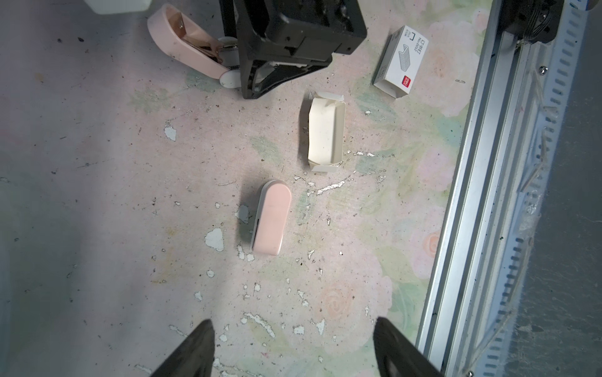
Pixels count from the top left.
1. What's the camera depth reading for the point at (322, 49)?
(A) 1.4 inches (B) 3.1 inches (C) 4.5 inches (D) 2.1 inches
C
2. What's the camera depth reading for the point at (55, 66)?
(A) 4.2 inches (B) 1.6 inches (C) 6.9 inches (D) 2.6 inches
C
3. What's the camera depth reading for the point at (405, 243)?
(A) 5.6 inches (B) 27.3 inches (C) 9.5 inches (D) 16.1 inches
C
